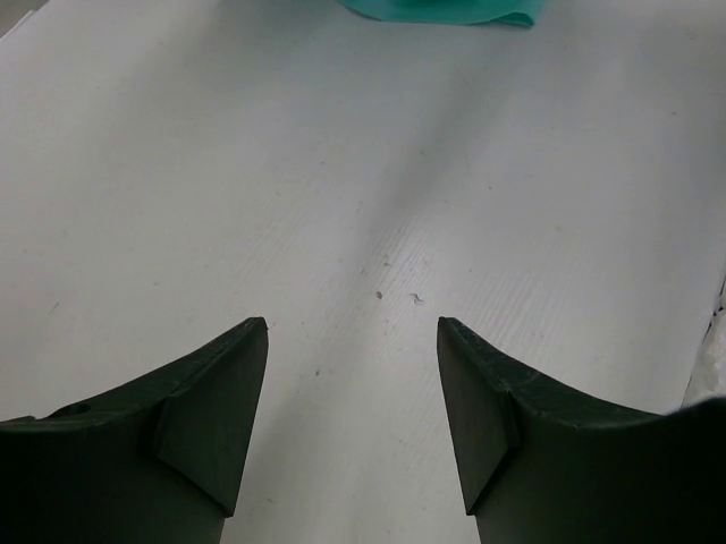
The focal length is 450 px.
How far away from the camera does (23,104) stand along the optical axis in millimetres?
427

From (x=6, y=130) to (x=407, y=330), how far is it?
423 mm

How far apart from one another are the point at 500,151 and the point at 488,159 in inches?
0.51

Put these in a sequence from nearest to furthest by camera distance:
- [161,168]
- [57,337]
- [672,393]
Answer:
[672,393] → [57,337] → [161,168]

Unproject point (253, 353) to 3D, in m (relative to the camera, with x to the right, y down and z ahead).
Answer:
(-0.034, 0.022, 0.133)

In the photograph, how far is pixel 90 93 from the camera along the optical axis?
1.397ft

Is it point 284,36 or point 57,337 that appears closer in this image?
point 57,337

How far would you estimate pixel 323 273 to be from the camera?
1.100 feet

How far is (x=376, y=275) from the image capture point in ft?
1.086

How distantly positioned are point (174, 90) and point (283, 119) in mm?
117

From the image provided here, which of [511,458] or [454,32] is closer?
[511,458]

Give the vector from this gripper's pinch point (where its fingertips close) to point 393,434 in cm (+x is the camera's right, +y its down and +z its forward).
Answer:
(2.3, 8.6, 13.9)

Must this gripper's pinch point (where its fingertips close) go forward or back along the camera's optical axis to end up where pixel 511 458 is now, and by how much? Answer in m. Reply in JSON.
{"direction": "back", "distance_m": 0.076}

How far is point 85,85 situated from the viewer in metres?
0.430

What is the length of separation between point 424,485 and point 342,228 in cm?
19.2

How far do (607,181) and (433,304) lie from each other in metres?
0.171

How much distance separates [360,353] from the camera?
1.018 feet

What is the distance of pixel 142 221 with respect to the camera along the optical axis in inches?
14.41

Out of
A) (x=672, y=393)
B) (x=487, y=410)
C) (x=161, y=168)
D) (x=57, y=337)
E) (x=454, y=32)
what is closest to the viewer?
(x=487, y=410)

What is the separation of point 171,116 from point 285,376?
26.9 cm

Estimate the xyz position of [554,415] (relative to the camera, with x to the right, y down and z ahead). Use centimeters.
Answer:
(2.8, 2.0, 6.6)

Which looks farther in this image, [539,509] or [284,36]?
[284,36]

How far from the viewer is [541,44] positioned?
40.3cm

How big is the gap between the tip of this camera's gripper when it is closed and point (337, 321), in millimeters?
172

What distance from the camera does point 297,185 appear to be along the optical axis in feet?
1.203

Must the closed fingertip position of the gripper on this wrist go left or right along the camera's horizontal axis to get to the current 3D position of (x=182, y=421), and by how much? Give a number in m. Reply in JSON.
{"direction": "left", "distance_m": 0.028}

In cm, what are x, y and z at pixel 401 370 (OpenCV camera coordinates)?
(2.4, 6.3, 30.4)
